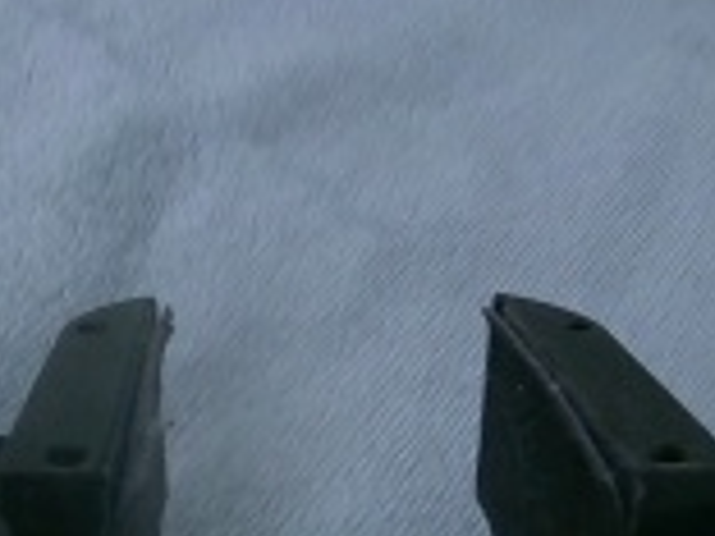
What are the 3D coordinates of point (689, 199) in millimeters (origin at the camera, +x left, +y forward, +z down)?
(-74, 237, -15)

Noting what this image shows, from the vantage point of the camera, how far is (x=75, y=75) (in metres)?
0.19

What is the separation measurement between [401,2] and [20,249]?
0.12 m

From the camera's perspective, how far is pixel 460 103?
230mm

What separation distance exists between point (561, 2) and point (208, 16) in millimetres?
100

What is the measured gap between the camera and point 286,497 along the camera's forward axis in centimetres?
15.3

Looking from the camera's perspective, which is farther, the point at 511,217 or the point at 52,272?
the point at 511,217

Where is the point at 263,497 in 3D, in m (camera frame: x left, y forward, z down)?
(0.015, 0.152, 0.035)

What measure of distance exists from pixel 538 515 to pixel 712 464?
20 mm

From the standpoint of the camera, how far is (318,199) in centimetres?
19.5

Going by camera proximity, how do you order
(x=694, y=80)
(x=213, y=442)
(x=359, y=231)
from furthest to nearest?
1. (x=694, y=80)
2. (x=359, y=231)
3. (x=213, y=442)

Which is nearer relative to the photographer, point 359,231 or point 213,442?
point 213,442

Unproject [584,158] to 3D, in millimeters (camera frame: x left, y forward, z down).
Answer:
(-50, 233, -24)

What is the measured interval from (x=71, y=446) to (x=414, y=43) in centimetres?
18.0

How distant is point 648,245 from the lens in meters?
0.22

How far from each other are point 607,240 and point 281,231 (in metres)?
0.07

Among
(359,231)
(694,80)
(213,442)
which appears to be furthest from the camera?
(694,80)

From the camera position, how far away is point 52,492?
0.231 feet

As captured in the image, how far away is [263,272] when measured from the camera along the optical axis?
17.9cm

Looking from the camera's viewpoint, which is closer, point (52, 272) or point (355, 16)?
point (52, 272)

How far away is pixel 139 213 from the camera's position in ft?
0.58

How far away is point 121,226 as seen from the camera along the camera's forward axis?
0.569 feet
